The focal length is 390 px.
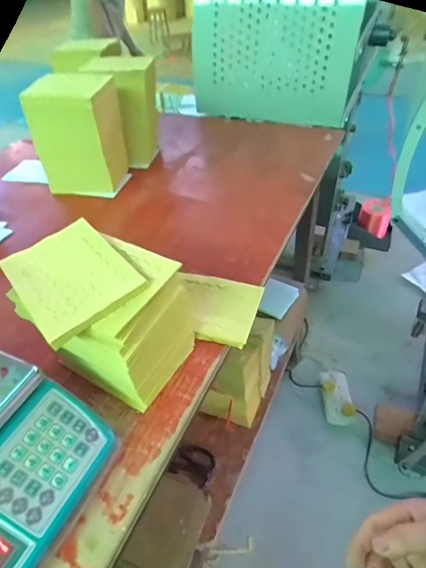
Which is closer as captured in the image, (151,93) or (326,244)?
(151,93)

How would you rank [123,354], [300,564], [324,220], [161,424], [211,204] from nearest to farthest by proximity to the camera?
[123,354] < [161,424] < [211,204] < [300,564] < [324,220]

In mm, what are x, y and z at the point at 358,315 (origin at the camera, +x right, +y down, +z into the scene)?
(692, 151, 1860)

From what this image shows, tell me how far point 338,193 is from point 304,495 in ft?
3.771

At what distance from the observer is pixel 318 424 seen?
1.379 meters

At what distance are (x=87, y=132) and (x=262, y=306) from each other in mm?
607

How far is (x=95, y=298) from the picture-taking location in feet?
1.397

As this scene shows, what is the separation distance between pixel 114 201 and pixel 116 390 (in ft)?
1.683

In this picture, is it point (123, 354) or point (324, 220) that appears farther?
point (324, 220)

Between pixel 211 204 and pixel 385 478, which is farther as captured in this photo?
pixel 385 478

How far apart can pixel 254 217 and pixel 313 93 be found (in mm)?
532

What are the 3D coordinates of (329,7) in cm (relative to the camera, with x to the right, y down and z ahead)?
(25.7, -61.1, 86.7)

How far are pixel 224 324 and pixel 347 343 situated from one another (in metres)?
1.106

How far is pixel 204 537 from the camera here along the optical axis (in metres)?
0.858

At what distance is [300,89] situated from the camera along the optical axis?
1.057 metres

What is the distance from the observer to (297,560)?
1.121 metres

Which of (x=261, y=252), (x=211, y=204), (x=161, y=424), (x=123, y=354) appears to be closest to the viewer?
(x=123, y=354)

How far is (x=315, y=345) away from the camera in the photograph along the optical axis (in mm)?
1624

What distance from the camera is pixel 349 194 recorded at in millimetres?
1970

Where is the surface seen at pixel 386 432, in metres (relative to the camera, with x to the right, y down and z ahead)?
(0.525, 0.449, 1.185)

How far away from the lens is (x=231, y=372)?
2.947 feet

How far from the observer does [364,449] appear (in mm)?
1305

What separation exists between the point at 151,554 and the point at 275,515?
0.584 meters
